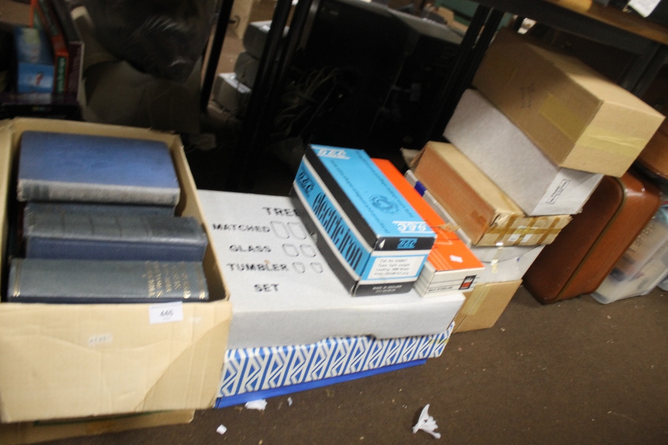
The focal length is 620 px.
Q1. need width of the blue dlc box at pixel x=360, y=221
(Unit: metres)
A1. The blue dlc box at pixel x=360, y=221 is approximately 0.149 m in width.

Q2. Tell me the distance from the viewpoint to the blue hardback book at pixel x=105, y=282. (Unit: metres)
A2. In camera coordinates, the blue hardback book at pixel x=105, y=282 has a depth of 0.727 m.

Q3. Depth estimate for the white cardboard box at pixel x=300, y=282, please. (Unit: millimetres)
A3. Looking through the camera, the white cardboard box at pixel x=300, y=282 is about 916 mm away.

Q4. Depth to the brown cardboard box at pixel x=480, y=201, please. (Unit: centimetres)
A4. In this image, the depth of the brown cardboard box at pixel x=480, y=201 is roughly 106.0 cm.

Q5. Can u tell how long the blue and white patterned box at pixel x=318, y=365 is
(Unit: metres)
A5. Physically, the blue and white patterned box at pixel x=318, y=365 is about 0.360 m in length.

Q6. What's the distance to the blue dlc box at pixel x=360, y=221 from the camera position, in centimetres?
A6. The blue dlc box at pixel x=360, y=221 sits 89.9 cm from the camera.

